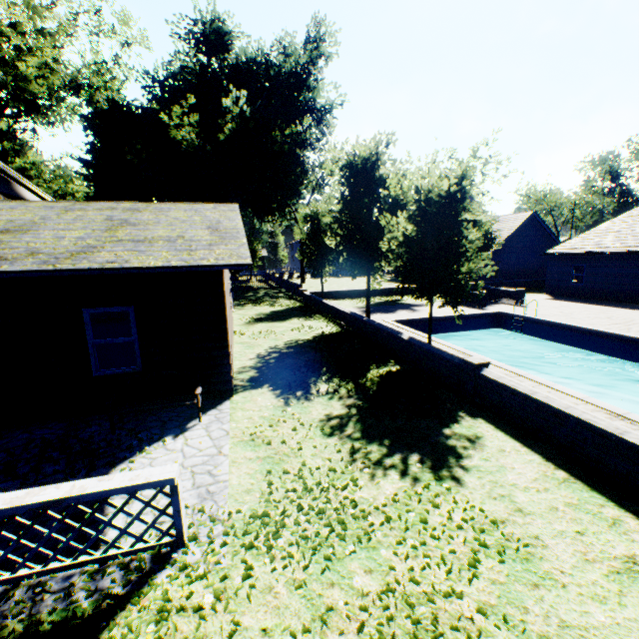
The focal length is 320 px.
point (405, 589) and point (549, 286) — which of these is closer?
point (405, 589)

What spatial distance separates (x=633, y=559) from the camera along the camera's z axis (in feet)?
12.2

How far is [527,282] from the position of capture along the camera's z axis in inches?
1286

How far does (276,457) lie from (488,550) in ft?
11.4

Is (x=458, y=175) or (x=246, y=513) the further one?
(x=458, y=175)

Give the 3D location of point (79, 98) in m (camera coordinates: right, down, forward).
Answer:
(-22.93, -21.12, 30.52)

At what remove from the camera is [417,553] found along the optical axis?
3.82 m

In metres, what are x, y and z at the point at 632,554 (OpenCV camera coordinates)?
(3.72, 2.79, 3.79)

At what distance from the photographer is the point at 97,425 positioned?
715 centimetres

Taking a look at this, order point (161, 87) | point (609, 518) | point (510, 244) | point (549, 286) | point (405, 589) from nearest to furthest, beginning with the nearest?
1. point (405, 589)
2. point (609, 518)
3. point (549, 286)
4. point (510, 244)
5. point (161, 87)

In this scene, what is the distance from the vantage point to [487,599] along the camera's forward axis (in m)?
3.34

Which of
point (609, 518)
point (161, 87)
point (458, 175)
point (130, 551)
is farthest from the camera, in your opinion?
point (161, 87)

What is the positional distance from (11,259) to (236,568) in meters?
6.56

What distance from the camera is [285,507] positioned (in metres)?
4.55

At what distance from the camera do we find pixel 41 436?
6.75 meters

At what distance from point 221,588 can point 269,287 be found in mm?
39473

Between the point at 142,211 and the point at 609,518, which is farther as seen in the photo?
the point at 142,211

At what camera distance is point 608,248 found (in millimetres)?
22484

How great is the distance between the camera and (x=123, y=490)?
3611mm

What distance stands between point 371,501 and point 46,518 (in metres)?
4.68

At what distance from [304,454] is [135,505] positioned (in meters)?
2.72

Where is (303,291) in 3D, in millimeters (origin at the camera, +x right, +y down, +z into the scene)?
(-1378, -2381, 26734)

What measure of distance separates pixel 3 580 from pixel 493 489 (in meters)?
6.38
